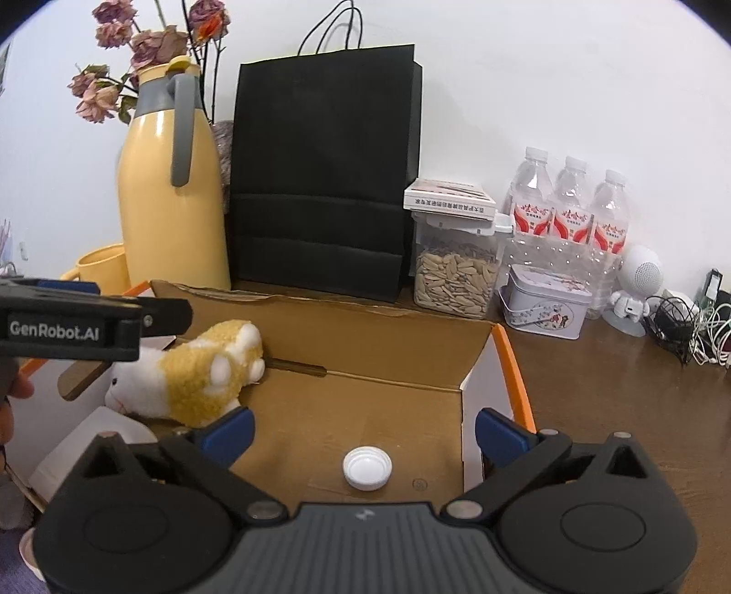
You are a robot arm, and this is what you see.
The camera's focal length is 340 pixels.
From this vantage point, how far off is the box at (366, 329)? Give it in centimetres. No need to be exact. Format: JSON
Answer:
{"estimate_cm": 27}
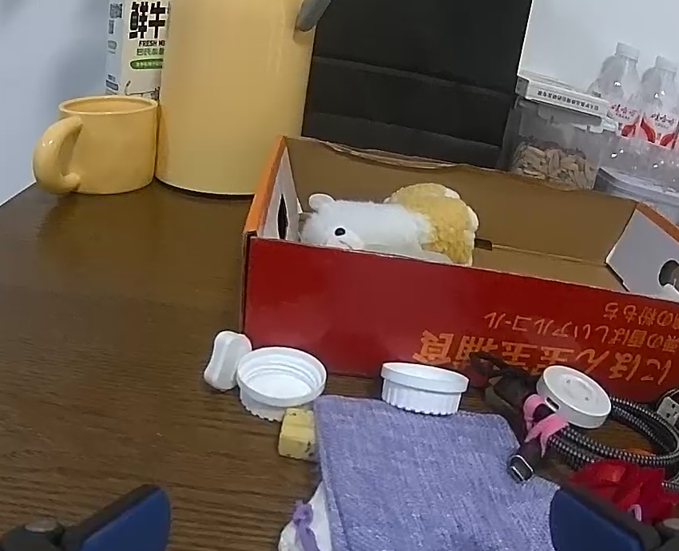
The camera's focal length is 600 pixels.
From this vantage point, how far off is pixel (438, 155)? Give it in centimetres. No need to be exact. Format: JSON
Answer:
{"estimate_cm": 65}
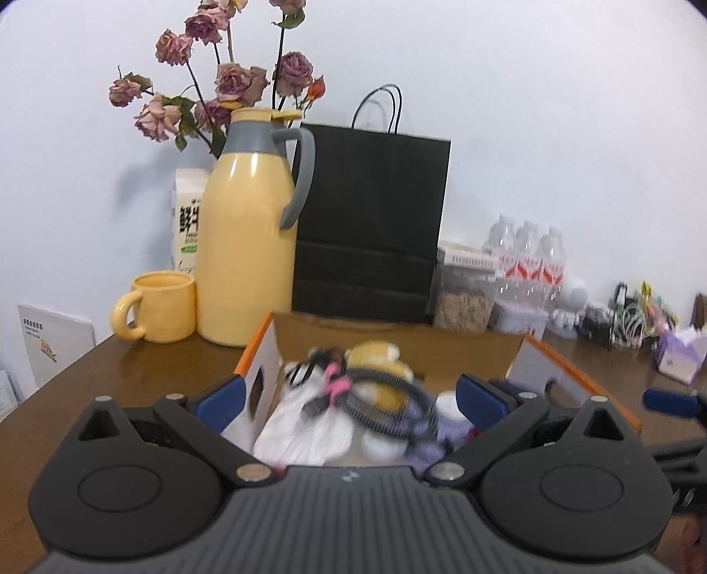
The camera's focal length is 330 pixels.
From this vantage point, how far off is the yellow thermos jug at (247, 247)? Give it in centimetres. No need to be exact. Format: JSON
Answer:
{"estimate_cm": 38}
